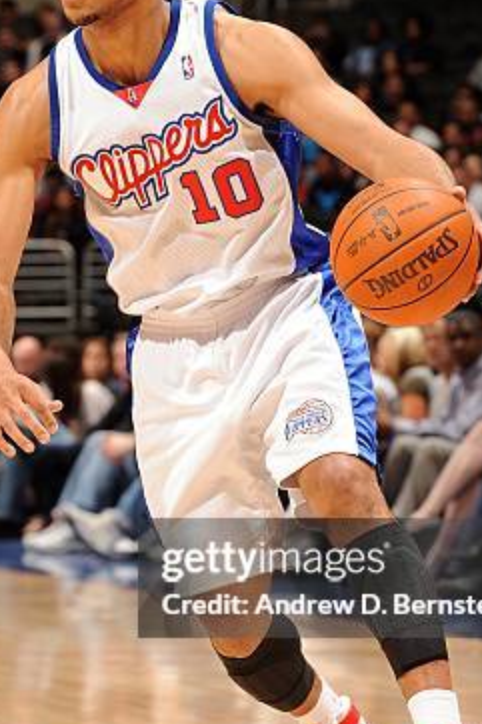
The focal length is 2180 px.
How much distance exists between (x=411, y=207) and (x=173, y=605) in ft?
17.6

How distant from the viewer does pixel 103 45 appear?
5.26 metres

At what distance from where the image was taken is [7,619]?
9.65 metres

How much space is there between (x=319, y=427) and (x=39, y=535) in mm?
7983

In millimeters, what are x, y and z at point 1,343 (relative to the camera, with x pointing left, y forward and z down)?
(565, 5143, -45)

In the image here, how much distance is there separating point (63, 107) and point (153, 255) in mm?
420

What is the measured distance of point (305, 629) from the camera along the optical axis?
9417 mm

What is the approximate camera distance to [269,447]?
5.14 m

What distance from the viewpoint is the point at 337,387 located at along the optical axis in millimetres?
5047

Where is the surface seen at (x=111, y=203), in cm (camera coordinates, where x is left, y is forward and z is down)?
(31, 524, -38)

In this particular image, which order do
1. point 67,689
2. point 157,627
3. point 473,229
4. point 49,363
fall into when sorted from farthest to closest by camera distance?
point 49,363
point 157,627
point 67,689
point 473,229

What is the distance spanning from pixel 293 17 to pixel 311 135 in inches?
677

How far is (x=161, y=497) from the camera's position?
525cm

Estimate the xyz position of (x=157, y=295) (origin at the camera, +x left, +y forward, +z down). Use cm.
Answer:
(20, 530, -16)

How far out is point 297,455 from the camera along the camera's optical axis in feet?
16.2

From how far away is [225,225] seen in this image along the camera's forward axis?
5.20 meters

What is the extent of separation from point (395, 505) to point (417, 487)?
0.18m

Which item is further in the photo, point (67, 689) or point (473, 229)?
point (67, 689)

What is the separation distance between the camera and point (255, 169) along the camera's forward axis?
5.19m

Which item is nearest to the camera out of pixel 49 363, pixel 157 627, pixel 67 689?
pixel 67 689

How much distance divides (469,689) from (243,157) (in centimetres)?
309

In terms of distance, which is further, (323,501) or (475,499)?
(475,499)

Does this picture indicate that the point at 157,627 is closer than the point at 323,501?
No
